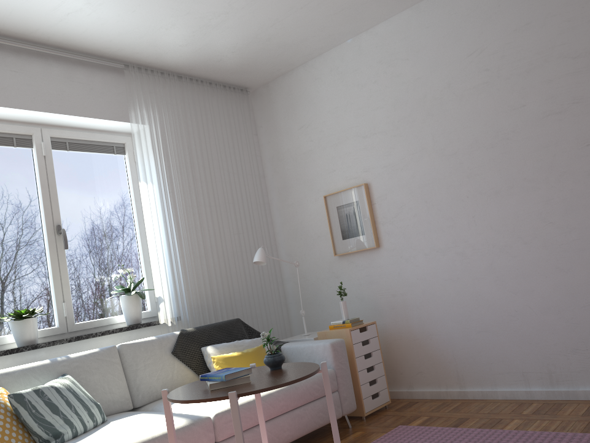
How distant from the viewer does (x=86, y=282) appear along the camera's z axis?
3.92 metres

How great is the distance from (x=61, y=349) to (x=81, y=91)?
5.93 ft

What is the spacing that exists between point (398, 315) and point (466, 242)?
2.65 feet

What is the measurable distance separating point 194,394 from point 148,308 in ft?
7.63

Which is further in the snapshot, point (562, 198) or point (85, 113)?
point (85, 113)

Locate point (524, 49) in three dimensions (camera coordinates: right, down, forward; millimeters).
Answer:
(1501, -1123, 3568)

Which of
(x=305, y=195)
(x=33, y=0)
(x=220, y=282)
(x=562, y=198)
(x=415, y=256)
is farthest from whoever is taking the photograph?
(x=305, y=195)

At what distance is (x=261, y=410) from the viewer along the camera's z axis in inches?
97.7

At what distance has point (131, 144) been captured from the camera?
14.5 ft

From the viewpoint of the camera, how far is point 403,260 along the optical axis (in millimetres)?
4204

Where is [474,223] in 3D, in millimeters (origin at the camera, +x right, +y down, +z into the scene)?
(1262, 18, 3820)

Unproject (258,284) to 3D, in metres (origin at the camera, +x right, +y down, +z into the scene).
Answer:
(-0.32, 0.54, 4.72)

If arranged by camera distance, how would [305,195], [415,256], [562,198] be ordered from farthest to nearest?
[305,195], [415,256], [562,198]

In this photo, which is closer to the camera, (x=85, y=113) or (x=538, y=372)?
(x=538, y=372)

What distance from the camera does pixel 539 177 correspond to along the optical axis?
11.6ft

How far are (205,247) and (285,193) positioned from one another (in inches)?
39.8

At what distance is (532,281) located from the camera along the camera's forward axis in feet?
11.7

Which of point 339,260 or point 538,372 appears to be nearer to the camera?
point 538,372

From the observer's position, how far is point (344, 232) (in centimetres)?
452

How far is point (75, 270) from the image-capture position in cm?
388

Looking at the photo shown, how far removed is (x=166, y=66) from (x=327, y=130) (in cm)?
141

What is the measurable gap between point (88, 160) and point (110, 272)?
86 cm

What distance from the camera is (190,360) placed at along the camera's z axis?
3.63m
